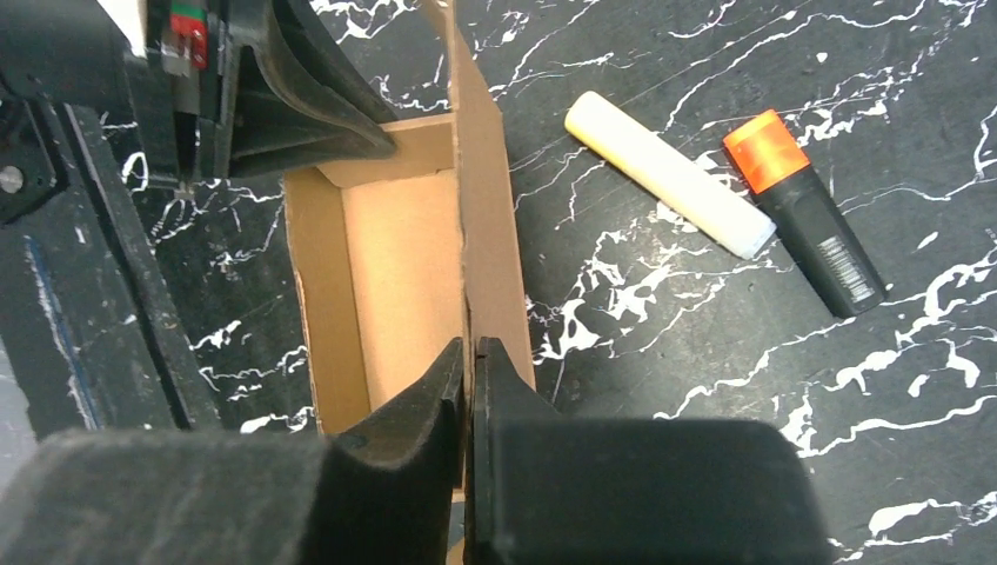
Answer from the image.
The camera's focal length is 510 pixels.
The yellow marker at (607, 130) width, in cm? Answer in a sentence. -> To grasp the yellow marker at (607, 130), the gripper must open about 2.3 centimetres.
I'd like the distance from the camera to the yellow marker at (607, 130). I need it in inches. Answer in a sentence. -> From the lens, the yellow marker at (607, 130) is about 10.2 inches away.
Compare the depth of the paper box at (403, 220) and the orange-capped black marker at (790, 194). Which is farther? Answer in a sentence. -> Given the paper box at (403, 220) and the orange-capped black marker at (790, 194), the farther one from the lens is the paper box.
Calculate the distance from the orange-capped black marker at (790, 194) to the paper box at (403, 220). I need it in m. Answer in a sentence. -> The estimated distance from the paper box at (403, 220) to the orange-capped black marker at (790, 194) is 0.197 metres.
